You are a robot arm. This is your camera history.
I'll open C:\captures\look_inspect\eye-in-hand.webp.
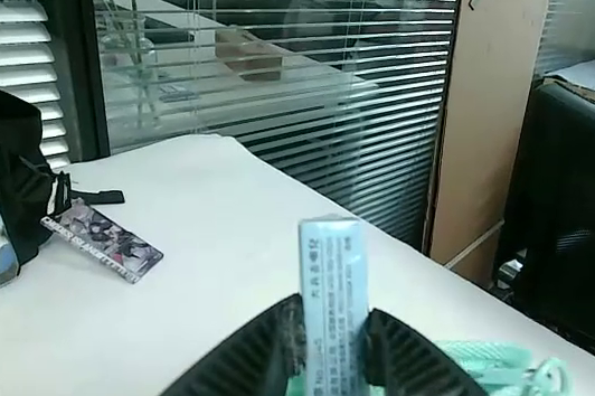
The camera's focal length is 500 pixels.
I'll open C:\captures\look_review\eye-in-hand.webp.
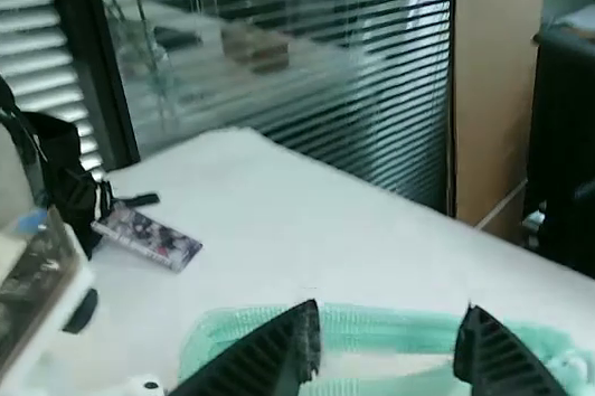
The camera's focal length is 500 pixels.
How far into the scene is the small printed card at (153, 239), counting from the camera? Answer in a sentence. I'd estimate 52.0 cm.
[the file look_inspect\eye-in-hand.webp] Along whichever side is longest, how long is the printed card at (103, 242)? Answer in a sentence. It's 9.2 cm long.
